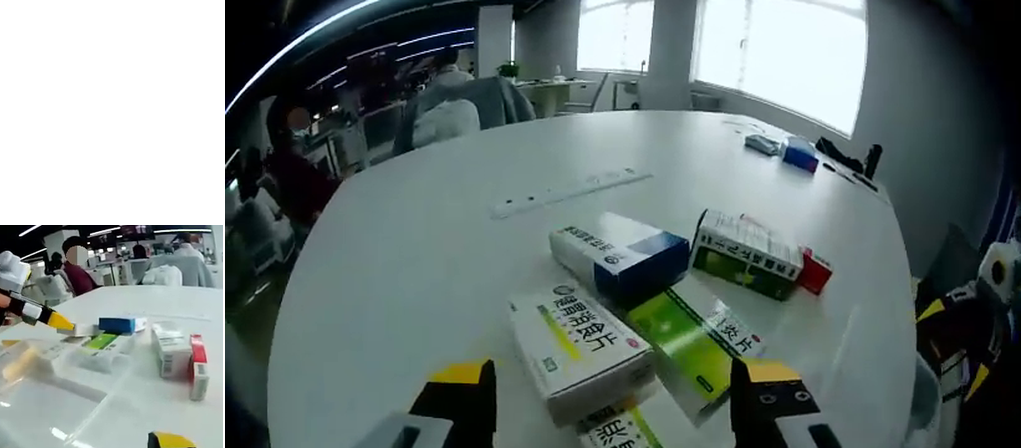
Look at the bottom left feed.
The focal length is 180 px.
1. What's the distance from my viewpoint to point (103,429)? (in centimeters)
21 cm, roughly.
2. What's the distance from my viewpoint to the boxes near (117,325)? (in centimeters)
41 cm, roughly.
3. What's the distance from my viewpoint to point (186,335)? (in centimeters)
44 cm, roughly.
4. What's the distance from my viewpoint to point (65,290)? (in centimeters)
258 cm, roughly.
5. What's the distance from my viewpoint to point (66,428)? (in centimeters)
21 cm, roughly.
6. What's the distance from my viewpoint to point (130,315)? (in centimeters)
62 cm, roughly.
